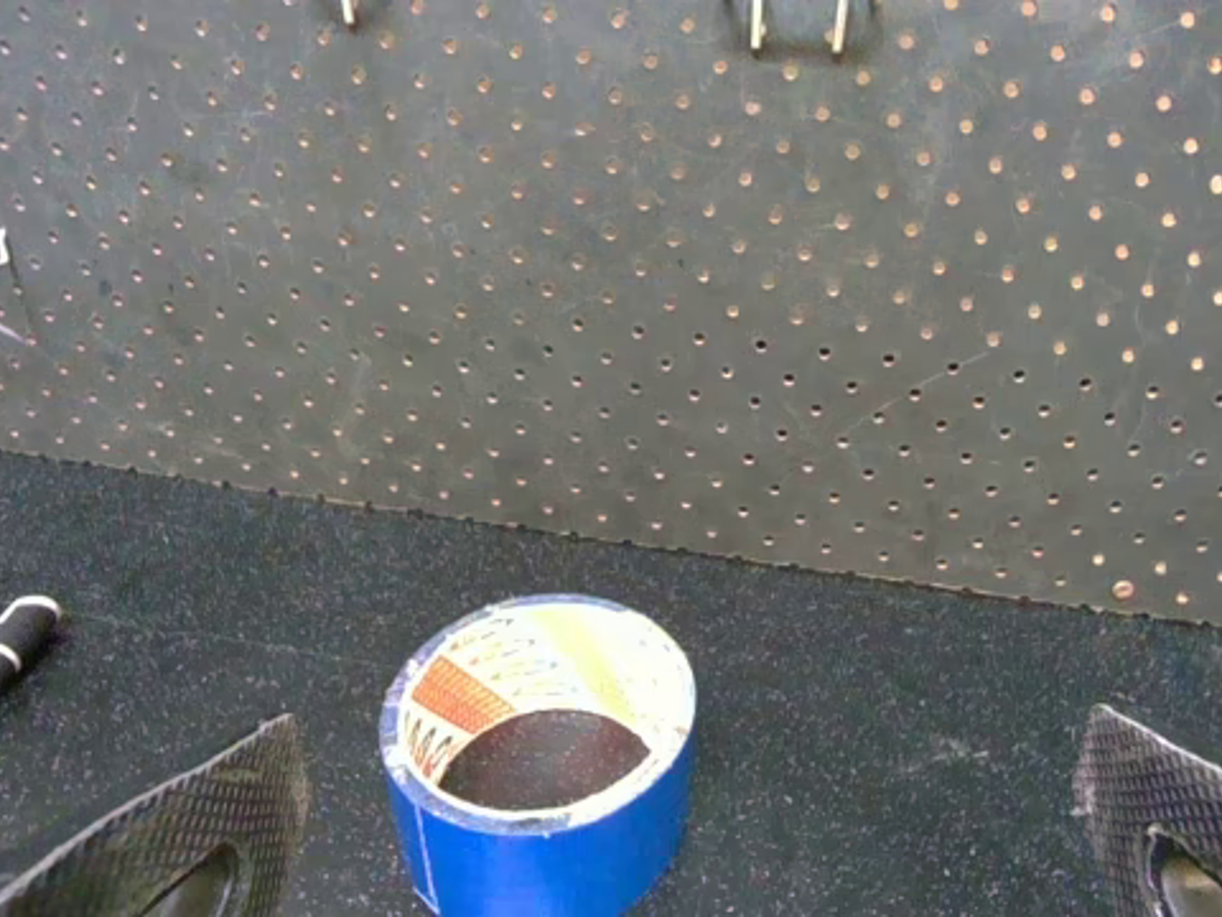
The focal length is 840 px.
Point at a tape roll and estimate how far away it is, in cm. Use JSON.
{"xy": [512, 852], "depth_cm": 20.3}
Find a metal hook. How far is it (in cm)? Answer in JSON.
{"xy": [3, 258], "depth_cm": 38.5}
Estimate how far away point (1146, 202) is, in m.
0.292
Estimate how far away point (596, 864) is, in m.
0.216
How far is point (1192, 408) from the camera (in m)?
0.321
